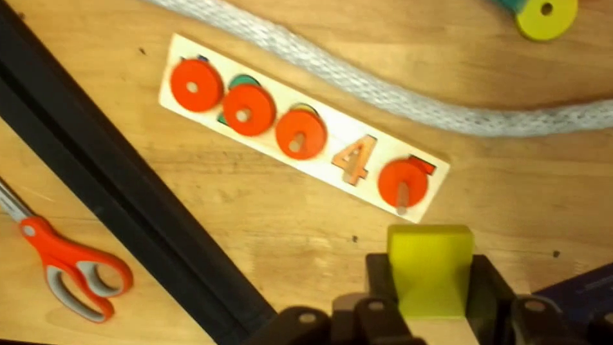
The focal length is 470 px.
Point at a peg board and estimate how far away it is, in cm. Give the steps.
Location: (344, 140)
Edge pixels: (165, 67), (435, 196)
Size in the image = √((435 − 165)² + (196 − 67)²) = 299 px
Actual size ≈ 21.7 cm
Depth = focal length × actual size ÷ size in the image = 470 × 21.7 ÷ 299 = 34.1 cm
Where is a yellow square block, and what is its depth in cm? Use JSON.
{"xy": [432, 266], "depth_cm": 16.3}
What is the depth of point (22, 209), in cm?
41.9
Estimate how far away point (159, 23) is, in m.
0.34
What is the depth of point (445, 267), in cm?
16.3
